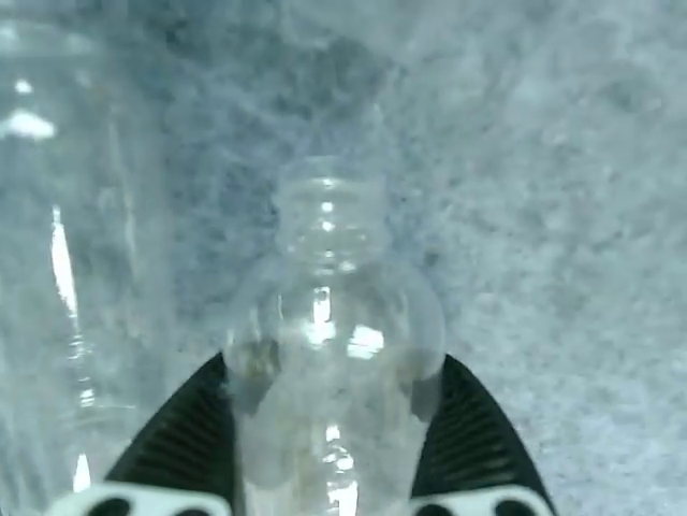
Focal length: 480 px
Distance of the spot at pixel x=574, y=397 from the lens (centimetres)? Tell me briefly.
Estimated at 12.4 cm.
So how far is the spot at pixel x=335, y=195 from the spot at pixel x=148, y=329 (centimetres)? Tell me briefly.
Close to 6.3 cm.
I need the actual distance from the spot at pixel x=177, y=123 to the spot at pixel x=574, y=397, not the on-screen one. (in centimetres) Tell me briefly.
~11.4 cm
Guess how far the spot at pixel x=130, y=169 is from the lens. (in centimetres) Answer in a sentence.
That's 10.6 cm.
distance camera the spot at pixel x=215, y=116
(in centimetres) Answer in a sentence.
I'd say 9.8 cm.
